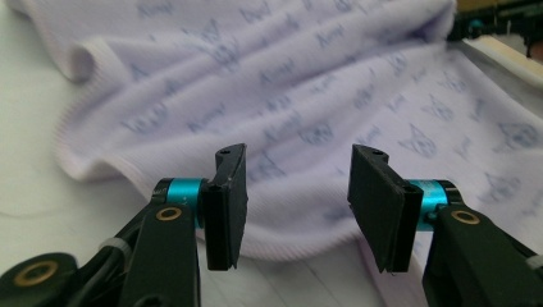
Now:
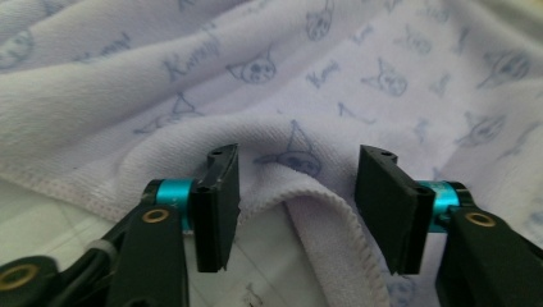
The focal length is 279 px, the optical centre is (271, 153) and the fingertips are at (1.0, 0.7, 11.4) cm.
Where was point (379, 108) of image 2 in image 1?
[415, 168]
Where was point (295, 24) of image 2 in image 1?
[348, 99]
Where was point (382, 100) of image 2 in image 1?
[416, 161]
